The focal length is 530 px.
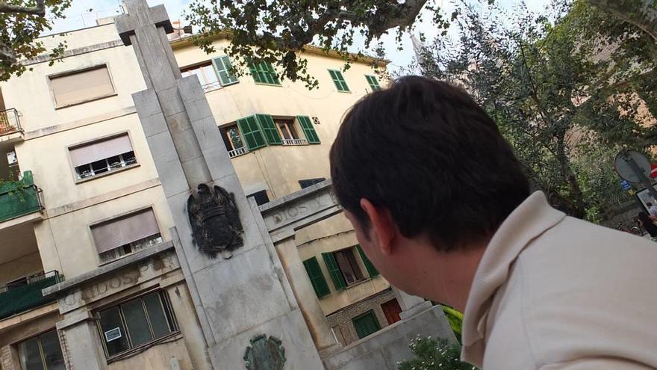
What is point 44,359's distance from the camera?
16.3m

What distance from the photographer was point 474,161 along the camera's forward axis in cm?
114

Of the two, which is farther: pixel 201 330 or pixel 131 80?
pixel 131 80

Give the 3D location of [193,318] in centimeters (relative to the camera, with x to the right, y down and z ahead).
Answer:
(-273, 271, 1074)

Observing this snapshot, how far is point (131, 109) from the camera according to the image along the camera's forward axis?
64.4ft

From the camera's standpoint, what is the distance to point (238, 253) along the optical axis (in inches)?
424

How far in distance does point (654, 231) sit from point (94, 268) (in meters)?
16.4

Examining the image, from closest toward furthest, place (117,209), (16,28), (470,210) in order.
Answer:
(470,210), (16,28), (117,209)

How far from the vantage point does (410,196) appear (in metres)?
1.13

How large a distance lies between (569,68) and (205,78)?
14.5m

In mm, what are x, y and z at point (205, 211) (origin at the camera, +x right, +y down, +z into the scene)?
(-2542, 541, 10961)

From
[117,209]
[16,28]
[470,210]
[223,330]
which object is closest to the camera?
[470,210]

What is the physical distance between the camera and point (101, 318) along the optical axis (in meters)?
12.3

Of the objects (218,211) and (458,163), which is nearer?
(458,163)

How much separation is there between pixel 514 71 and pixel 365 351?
6.33m

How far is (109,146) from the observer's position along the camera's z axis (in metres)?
19.2

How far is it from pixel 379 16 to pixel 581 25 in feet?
37.0

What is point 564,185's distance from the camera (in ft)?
35.4

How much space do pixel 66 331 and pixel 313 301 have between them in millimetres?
5029

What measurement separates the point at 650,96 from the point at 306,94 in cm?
1358

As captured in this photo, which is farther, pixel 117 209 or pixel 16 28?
pixel 117 209

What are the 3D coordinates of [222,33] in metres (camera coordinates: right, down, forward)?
(-4.35, -6.25, 21.83)

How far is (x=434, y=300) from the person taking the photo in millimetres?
1314
